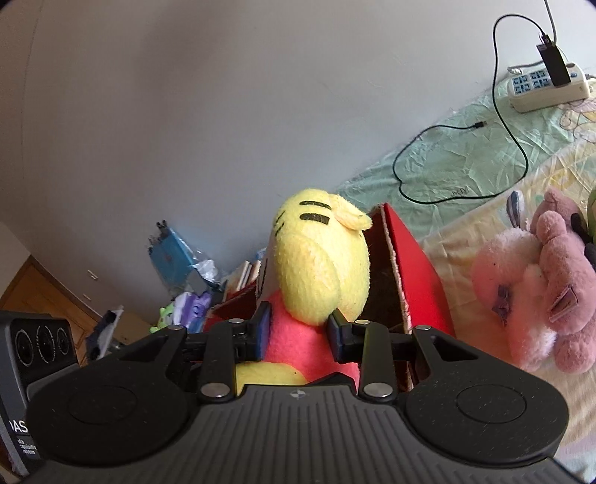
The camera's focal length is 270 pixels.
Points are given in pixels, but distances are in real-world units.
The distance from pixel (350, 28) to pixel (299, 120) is 245 mm.
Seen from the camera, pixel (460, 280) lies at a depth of 269 mm.
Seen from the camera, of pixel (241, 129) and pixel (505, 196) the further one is pixel (241, 129).
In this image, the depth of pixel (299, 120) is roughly 595 mm.
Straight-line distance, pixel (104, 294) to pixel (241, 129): 1644 mm.
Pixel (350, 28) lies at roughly 429 mm from the camera.
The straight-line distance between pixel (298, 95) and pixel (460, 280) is 498 mm.
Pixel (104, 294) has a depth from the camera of 1552 mm.
